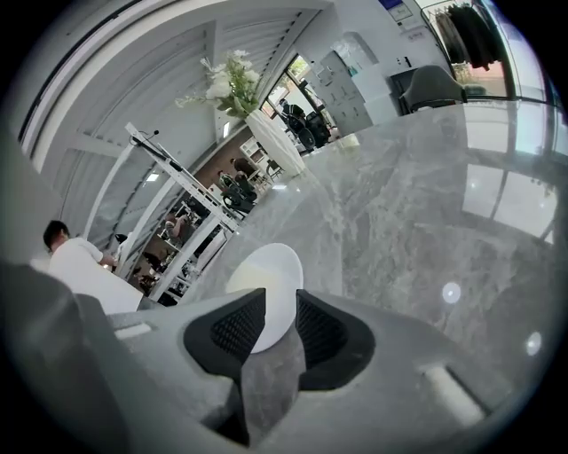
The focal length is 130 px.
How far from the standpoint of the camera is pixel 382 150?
0.191 metres

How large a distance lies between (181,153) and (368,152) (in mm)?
4949

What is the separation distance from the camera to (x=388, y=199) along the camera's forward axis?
0.446ft

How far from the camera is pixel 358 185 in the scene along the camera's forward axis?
18.5 centimetres

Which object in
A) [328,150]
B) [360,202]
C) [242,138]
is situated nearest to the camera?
[360,202]

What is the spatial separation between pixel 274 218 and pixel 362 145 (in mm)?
260

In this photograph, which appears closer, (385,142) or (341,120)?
(385,142)

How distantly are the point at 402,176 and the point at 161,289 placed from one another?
54.47 inches

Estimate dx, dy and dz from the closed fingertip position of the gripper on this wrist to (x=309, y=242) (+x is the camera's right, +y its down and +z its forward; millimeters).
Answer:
(45, -31, 78)

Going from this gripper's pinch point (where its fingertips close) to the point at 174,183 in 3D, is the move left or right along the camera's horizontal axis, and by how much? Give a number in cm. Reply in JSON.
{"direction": "left", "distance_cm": 72.9}

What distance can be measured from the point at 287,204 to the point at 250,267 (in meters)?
0.160

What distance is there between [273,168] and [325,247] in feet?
13.609

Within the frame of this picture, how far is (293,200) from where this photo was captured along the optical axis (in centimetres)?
29.7

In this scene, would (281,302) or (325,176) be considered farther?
(325,176)

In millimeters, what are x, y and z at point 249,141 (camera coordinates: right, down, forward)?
(-1278, -3431, 4803)

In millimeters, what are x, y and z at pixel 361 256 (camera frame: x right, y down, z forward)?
(80, 30, 122)

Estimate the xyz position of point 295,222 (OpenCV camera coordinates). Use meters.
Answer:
(0.024, -0.008, 0.241)

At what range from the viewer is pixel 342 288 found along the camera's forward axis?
116mm

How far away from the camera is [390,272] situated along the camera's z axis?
95 mm

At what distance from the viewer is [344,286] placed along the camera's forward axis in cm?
11.5

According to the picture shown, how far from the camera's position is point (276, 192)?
1.347 ft

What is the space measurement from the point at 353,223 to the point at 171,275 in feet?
4.216

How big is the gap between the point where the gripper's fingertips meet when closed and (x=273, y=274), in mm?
76

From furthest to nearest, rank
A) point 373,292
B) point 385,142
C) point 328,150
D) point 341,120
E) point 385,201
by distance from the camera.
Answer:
1. point 341,120
2. point 328,150
3. point 385,142
4. point 385,201
5. point 373,292

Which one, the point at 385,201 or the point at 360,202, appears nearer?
the point at 385,201

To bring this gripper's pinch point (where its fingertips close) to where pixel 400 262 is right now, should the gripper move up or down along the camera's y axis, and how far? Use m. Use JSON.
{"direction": "up", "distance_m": 0.022}

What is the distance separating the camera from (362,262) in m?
0.118
